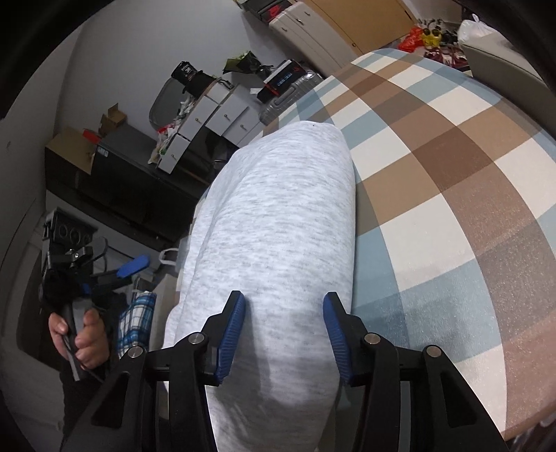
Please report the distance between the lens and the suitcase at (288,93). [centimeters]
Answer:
100.5
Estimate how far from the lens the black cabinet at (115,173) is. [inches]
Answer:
57.6
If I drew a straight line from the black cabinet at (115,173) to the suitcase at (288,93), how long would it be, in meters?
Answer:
1.672
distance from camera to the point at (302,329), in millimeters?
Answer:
120
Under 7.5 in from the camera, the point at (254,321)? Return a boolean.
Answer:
True
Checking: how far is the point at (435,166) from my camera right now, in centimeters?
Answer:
14.7
